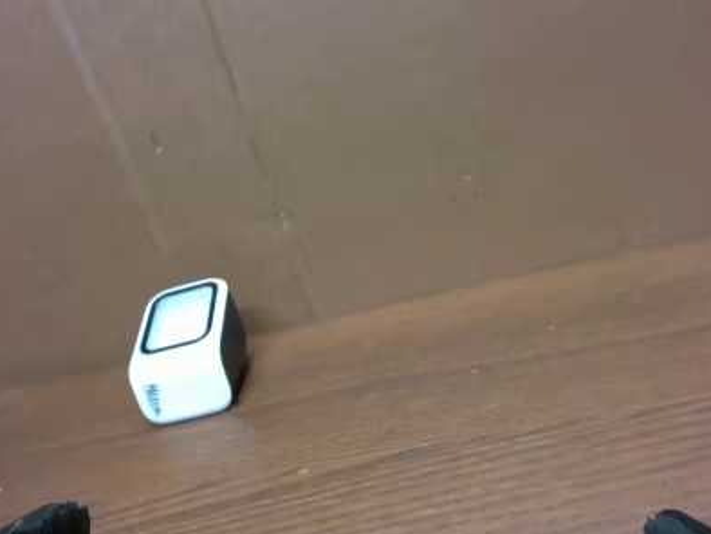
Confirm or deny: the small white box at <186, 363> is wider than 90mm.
yes
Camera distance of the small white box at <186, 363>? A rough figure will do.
Its depth is about 0.52m.
